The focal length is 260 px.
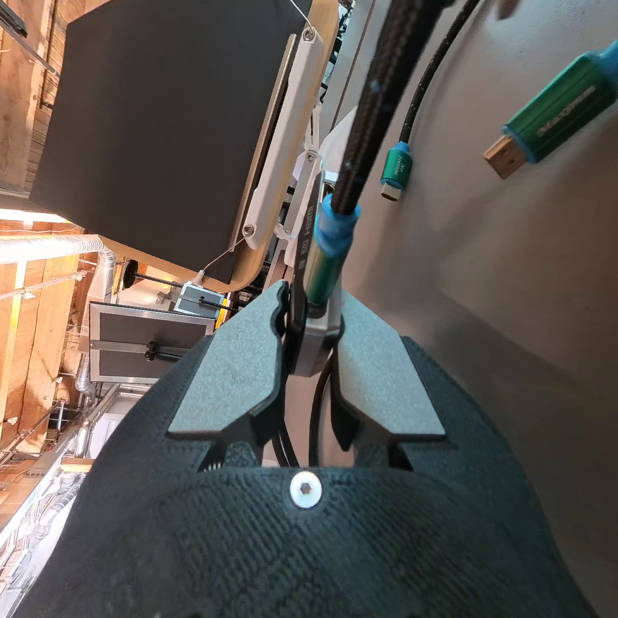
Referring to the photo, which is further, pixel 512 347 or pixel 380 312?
pixel 380 312

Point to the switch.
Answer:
(306, 240)

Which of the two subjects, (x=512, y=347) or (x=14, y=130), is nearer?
(x=512, y=347)

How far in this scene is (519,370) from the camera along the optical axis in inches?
3.78

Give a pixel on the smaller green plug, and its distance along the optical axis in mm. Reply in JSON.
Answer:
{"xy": [396, 167], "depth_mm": 186}

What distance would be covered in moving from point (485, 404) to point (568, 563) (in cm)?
4.5

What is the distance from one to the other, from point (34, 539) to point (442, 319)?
7885mm

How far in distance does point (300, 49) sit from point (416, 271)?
251mm

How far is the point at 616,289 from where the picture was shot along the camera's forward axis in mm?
78

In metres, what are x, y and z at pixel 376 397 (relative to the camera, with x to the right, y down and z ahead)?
(0.019, 0.025, 0.072)

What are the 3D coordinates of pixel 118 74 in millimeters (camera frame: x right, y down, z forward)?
(-244, -299, 332)

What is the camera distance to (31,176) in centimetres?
346.4

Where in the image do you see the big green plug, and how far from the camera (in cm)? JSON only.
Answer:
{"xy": [565, 113], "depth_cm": 9.1}

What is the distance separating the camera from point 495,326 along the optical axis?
10.8cm

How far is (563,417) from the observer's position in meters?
0.082

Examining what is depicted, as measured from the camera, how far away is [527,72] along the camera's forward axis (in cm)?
12.5

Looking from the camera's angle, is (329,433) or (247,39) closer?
(329,433)

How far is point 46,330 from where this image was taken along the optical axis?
4.453 metres

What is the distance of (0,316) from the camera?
3.215m

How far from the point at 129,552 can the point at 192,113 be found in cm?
36.9
